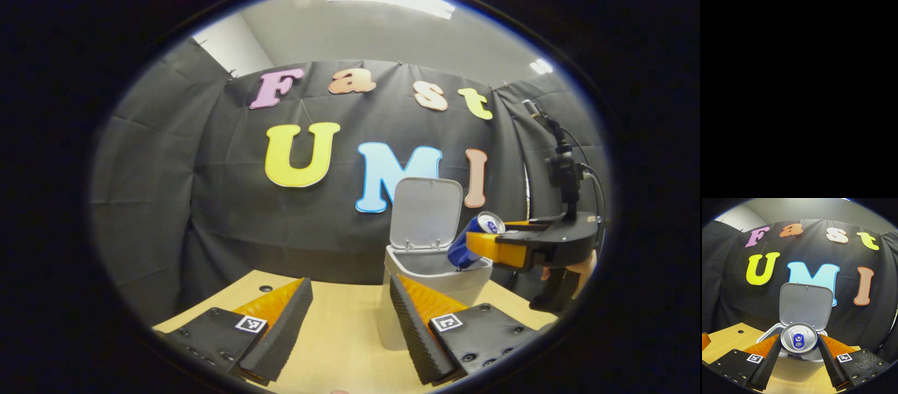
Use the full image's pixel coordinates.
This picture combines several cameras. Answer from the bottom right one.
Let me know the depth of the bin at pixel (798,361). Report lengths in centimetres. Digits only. 16.2
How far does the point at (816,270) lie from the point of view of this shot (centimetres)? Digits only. 51.6
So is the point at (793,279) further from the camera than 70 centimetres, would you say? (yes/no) no
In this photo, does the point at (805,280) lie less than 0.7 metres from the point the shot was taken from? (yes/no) yes
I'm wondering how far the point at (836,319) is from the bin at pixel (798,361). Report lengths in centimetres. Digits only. 44.6
